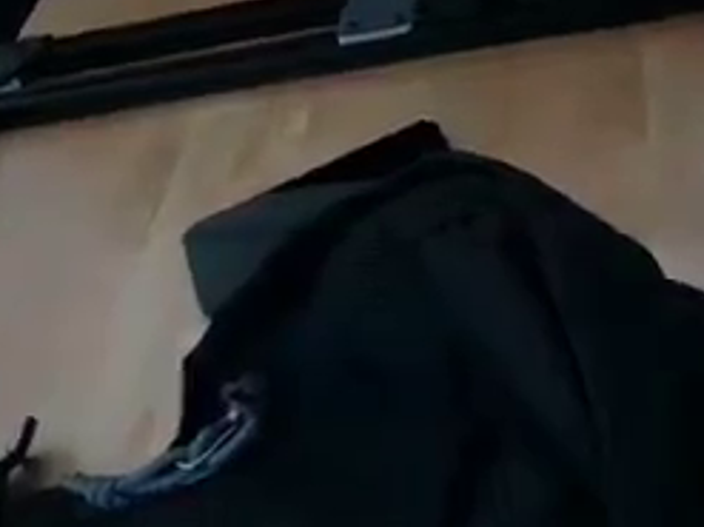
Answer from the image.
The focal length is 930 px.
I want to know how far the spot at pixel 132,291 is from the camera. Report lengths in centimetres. 57.3 centimeters
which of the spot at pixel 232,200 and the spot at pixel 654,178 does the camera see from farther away The spot at pixel 232,200
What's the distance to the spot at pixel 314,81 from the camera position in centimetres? 64.4 centimeters
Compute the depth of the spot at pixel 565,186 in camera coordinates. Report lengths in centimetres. 50.0 centimeters
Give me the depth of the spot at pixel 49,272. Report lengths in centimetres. 61.2 centimeters
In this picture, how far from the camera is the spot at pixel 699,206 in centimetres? 45.6 centimeters
